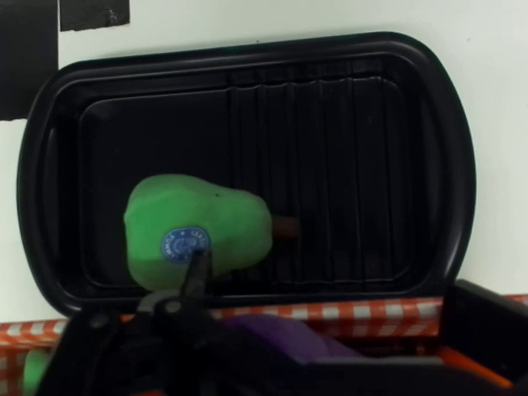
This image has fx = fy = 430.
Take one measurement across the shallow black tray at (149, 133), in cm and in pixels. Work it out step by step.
True size ≈ 25.7 cm
Edges: (16, 184), (474, 160)
Size in pixels = sqrt((474 - 16)^2 + (184 - 160)^2) = 459 px
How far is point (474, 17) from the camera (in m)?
0.25
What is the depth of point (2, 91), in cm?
29.2
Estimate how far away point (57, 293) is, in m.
0.24
